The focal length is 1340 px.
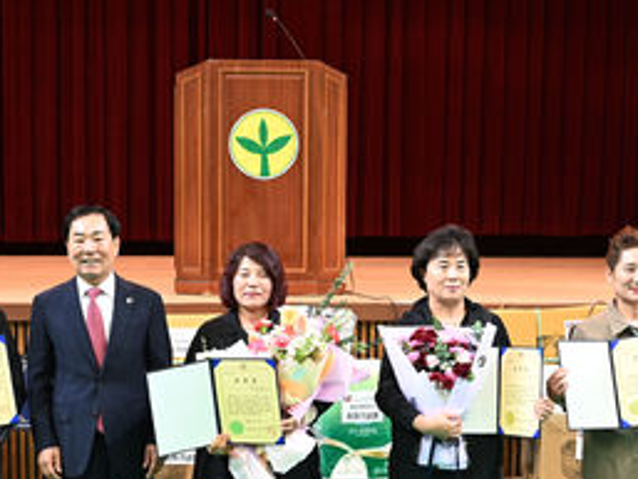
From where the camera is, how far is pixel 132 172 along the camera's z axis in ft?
32.9

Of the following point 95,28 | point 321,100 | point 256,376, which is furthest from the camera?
point 95,28

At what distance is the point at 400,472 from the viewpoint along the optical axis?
3811 millimetres

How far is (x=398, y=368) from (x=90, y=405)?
86cm

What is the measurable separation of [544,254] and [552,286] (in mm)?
3621

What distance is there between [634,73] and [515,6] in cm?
103

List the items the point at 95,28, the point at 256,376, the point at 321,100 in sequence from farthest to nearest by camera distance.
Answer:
the point at 95,28
the point at 321,100
the point at 256,376

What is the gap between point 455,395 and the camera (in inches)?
145

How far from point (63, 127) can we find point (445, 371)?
22.4 feet

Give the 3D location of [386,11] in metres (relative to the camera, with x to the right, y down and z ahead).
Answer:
(0.48, -1.67, 10.16)

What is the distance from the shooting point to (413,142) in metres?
10.3

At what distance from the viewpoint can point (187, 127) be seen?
5361 millimetres

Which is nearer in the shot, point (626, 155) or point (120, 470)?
point (120, 470)

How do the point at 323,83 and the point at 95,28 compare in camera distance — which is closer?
the point at 323,83

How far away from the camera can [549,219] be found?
10491mm

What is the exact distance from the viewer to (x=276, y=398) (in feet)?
11.6

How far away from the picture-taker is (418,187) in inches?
406

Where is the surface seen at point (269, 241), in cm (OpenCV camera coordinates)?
(-20, 1, 540)

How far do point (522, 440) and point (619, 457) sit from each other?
1.72 meters

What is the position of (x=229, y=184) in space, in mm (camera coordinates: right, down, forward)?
(-356, -214, 5341)

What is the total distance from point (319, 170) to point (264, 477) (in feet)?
6.71

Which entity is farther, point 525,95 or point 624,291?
point 525,95

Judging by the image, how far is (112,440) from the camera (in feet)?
11.9
